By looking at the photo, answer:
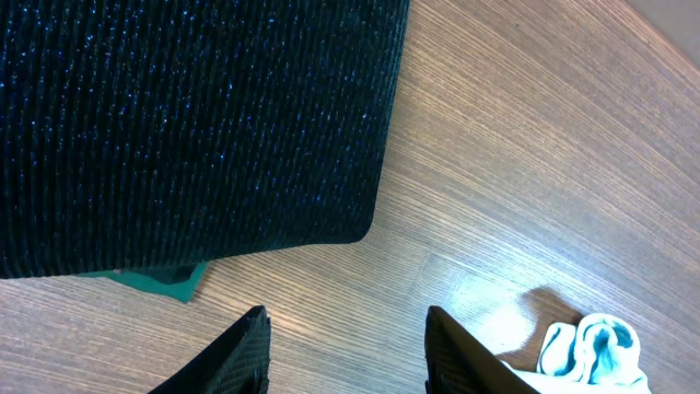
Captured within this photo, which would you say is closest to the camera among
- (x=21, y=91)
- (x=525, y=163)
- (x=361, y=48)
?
(x=21, y=91)

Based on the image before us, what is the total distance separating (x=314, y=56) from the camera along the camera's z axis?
114 millimetres

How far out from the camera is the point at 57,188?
0.098 meters

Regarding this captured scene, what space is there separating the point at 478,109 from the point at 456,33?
0.205 feet

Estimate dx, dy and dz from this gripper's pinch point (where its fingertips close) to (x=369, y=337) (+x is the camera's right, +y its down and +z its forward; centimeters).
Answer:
(1.5, 7.4, 17.7)

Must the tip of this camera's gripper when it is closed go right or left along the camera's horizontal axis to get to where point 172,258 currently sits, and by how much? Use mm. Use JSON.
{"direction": "left", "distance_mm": 63}

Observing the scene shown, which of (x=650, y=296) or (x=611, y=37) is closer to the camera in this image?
(x=611, y=37)

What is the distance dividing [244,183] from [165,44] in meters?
0.045

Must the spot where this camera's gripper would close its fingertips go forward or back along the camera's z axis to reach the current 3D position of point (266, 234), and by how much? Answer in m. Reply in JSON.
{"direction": "forward", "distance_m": 0.036}

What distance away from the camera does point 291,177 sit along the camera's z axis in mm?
123

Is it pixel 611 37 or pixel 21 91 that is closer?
pixel 21 91

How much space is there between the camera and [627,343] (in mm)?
337

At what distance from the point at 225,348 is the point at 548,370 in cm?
34.8

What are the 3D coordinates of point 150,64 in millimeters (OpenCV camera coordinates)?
(-55, -37, 96)

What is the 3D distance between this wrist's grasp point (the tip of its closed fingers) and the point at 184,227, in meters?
0.063

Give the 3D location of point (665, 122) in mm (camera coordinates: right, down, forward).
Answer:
(306, -74, 341)

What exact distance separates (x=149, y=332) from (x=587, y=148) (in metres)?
0.382

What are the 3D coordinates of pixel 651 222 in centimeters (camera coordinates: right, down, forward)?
(29.5, 2.4, 34.4)

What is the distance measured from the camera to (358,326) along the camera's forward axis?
27.0 centimetres

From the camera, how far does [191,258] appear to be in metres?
0.131

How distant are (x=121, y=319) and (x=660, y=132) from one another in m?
0.483

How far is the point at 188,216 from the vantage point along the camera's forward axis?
4.55 inches

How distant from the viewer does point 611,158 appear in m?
0.326

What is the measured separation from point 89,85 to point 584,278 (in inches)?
15.08

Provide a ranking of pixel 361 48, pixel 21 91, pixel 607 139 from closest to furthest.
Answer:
1. pixel 21 91
2. pixel 361 48
3. pixel 607 139

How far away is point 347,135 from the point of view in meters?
0.126
